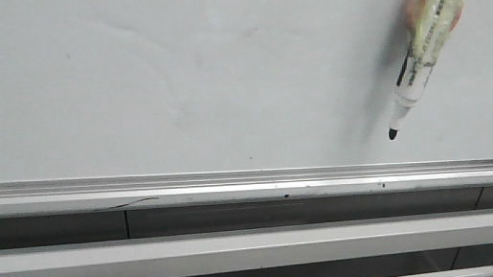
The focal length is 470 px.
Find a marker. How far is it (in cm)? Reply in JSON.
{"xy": [426, 37], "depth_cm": 22.7}
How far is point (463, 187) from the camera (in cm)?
32.0
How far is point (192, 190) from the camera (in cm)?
26.3
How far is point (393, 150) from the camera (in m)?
0.289
